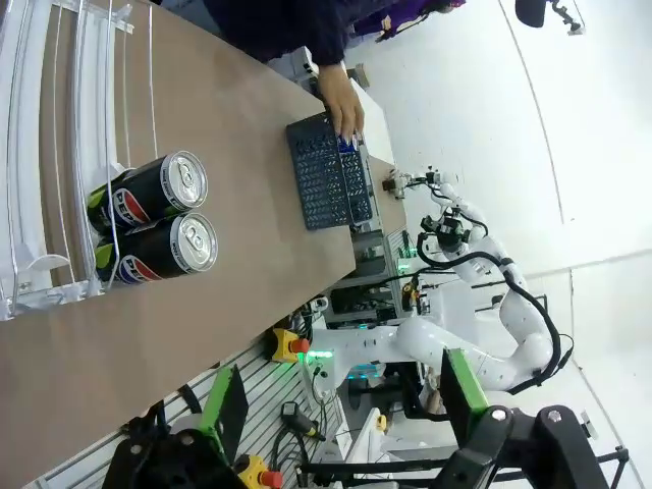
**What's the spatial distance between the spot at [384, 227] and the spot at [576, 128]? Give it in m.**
Around 2.64 metres.

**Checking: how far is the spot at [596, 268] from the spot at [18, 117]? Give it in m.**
Around 4.56 metres.

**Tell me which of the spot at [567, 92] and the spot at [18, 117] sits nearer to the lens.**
The spot at [18, 117].

